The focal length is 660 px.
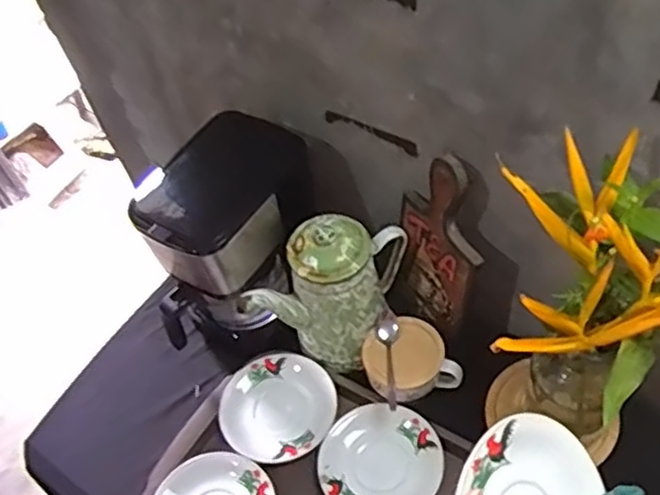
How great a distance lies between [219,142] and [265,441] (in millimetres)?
354

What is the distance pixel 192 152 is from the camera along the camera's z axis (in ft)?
2.519

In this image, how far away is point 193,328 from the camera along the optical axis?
90.0cm

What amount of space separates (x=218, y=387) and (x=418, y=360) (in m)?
0.257

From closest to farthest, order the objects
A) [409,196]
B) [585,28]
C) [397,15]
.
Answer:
1. [585,28]
2. [397,15]
3. [409,196]

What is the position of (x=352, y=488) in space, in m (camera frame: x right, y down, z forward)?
(0.026, 0.279, 0.740)

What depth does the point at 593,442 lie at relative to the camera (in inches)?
28.00

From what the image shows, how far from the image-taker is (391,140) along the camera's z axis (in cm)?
74.4

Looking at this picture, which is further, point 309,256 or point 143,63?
point 143,63

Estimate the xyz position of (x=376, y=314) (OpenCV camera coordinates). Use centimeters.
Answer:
(5.8, 8.3, 80.9)

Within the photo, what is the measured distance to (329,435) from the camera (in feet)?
2.562

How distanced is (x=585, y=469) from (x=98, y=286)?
6.134ft

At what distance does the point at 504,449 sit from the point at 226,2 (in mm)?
553

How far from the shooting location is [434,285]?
801 millimetres

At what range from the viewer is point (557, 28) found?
0.535 m

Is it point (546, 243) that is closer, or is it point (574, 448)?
point (574, 448)

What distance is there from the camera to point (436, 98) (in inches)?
26.22

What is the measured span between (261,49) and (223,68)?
0.243ft

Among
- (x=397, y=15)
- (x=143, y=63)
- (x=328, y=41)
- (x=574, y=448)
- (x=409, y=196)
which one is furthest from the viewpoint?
(x=143, y=63)

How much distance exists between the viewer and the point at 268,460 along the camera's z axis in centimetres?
76.9

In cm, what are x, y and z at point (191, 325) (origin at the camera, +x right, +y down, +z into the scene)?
(-18.5, 10.6, 89.7)

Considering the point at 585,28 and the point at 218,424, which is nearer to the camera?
the point at 585,28

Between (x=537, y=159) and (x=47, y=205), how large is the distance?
1.763 meters
